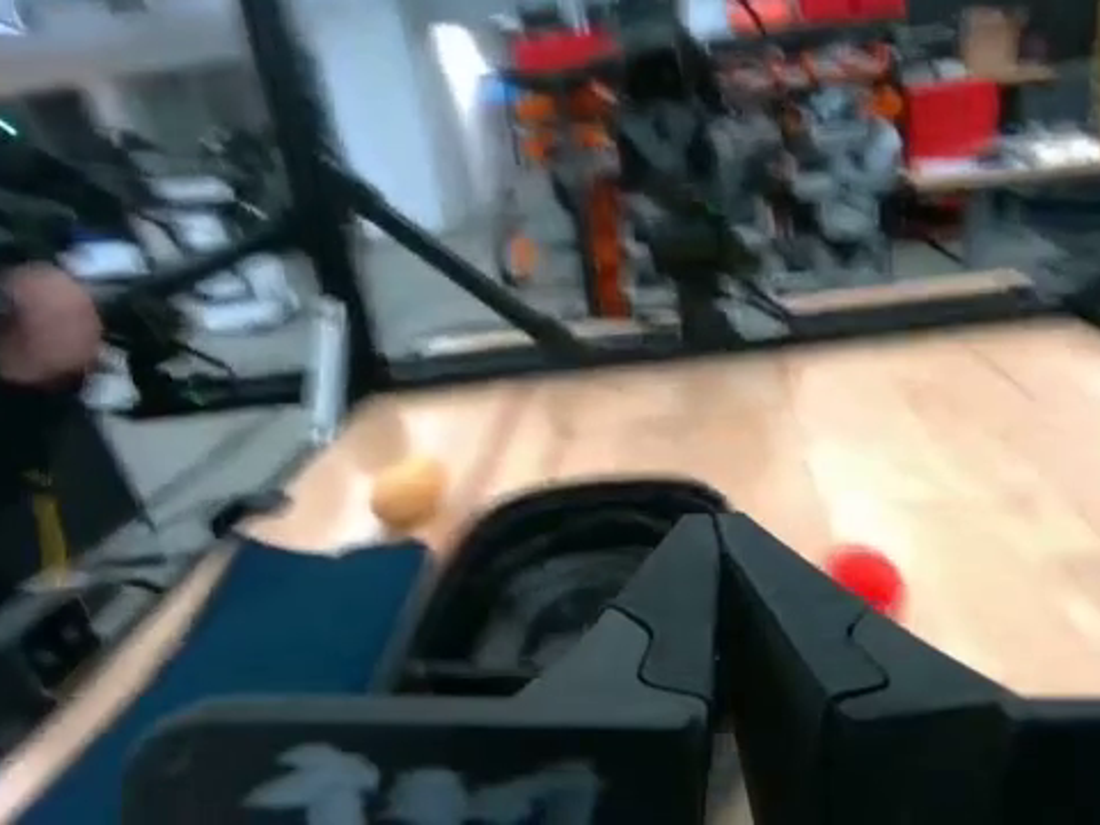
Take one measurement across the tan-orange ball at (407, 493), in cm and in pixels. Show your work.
Actual span ≈ 4.7 cm
Endpoints: (372, 493), (443, 493)
Span in pixels = 443 - 372 = 71 px
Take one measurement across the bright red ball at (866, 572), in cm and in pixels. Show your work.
Actual span ≈ 3.7 cm
Endpoints: (835, 552), (902, 597)
Span in pixels = √((902 - 835)² + (597 - 552)²) = 81 px
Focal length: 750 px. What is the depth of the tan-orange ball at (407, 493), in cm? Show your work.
Distance from the camera = focal length × actual span / span in pixels = 750 × 4.7 / 71 = 49.6 cm
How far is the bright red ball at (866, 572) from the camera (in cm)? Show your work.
Distance from the camera = focal length × actual span / span in pixels = 750 × 3.7 / 81 = 34.3 cm
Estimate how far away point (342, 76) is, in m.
4.40
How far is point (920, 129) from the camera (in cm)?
214.6
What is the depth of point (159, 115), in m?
3.75
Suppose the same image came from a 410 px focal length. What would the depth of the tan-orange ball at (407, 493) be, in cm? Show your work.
Distance from the camera = focal length × actual span / span in pixels = 410 × 4.7 / 71 = 27.1 cm
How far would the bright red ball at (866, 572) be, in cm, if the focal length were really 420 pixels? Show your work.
Distance from the camera = focal length × actual span / span in pixels = 420 × 3.7 / 81 = 19.2 cm
